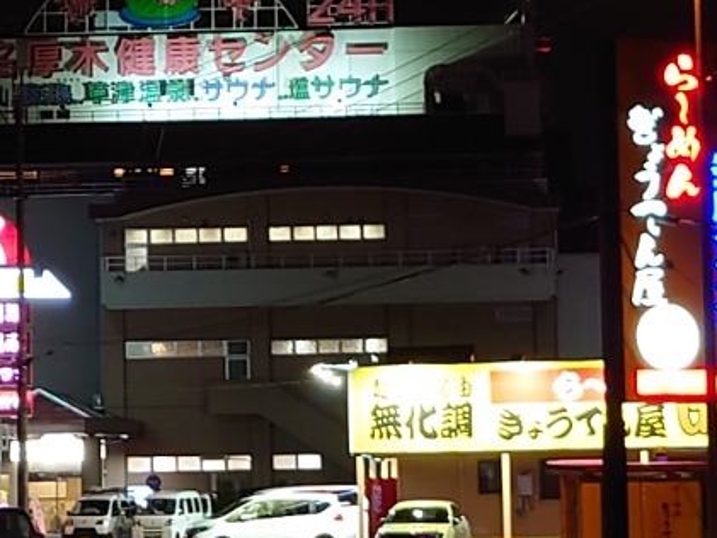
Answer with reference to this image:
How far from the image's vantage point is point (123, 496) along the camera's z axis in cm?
6056

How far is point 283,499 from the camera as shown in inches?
1926

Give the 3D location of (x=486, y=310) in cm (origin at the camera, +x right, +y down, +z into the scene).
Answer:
(506, 165, 7635)

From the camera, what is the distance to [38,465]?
234 ft

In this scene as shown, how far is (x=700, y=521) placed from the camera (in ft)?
104

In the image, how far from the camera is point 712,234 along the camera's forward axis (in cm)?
2927

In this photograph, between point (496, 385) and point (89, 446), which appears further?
point (89, 446)

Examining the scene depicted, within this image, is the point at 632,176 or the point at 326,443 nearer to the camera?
the point at 632,176

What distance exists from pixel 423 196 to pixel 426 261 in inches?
104

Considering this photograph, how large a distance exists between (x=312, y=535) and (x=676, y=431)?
10.8 metres

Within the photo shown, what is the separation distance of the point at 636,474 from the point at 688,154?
5.32 m

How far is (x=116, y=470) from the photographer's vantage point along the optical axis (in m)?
74.4

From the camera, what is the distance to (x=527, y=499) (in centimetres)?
5178

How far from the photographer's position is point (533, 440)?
1696 inches

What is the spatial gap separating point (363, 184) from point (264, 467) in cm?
1196

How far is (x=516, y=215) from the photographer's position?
3049 inches

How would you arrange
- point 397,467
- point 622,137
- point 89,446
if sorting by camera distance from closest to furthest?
1. point 622,137
2. point 397,467
3. point 89,446

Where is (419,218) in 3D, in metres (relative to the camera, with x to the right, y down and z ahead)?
(2.46, -2.02, 76.88)

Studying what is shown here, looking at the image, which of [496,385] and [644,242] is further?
[496,385]

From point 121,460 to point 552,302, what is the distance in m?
18.2

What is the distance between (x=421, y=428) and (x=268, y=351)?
3264 cm

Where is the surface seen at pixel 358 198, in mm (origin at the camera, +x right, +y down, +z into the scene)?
(0, -2841, 76683)

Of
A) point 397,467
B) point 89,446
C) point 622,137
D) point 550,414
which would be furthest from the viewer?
point 89,446
